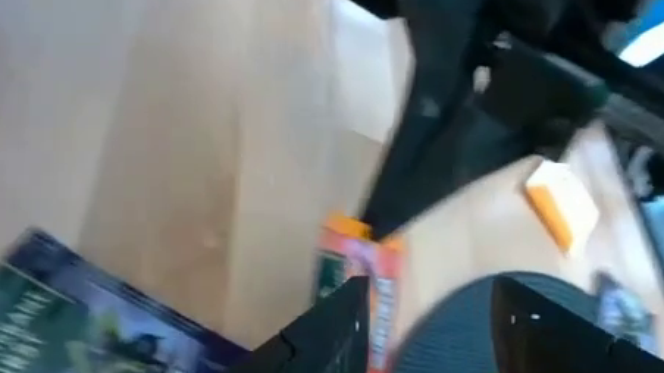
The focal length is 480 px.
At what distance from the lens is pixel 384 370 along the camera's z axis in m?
0.195

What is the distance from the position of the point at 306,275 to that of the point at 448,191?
0.231 feet

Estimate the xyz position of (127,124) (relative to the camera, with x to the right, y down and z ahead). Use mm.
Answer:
(-75, -23, 186)

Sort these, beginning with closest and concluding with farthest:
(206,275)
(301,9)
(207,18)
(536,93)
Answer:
(536,93) → (206,275) → (207,18) → (301,9)

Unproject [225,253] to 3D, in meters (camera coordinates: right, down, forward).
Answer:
(-0.039, 0.025, 0.183)

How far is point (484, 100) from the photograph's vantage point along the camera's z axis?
0.157 metres

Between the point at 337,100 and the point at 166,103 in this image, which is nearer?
the point at 166,103

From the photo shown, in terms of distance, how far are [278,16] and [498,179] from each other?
0.177 metres

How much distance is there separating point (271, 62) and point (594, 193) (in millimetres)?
325

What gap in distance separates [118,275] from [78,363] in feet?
0.094

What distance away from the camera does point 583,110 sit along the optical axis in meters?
0.146

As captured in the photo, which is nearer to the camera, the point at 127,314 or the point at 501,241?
the point at 127,314

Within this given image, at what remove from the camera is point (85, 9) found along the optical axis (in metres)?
0.199

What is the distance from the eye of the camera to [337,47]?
0.930 feet

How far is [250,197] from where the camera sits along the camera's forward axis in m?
0.201

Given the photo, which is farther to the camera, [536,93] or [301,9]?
[301,9]

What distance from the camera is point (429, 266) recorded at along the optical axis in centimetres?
24.1

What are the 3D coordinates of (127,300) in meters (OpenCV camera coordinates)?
(-0.065, 0.037, 0.158)

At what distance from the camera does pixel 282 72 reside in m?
0.246

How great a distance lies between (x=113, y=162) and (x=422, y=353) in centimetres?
14.9

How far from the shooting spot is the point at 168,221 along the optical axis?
177 mm

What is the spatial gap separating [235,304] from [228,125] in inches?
3.08

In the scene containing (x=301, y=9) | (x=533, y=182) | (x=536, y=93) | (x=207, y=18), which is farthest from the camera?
(x=533, y=182)
